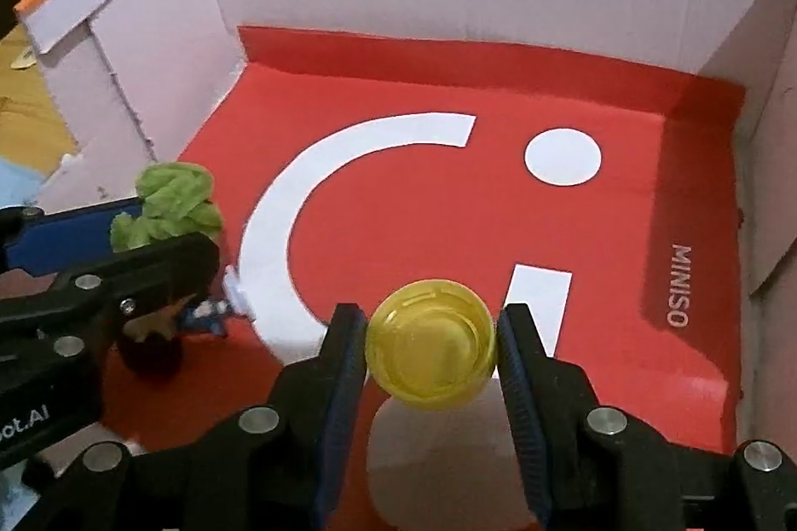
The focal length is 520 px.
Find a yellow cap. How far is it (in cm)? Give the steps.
Location: (430, 336)
Edges: (430, 279), (430, 409)
Apparent span = 409 - 279 = 130 px
True span ~ 3.1 cm
Distance from the camera = focal length * true span / apparent span = 520 * 3.1 / 130 = 12.4 cm
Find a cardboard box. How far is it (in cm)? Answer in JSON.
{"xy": [363, 48], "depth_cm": 24.0}
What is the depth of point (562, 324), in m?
0.164
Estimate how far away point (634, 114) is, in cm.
21.5
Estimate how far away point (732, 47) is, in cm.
17.4
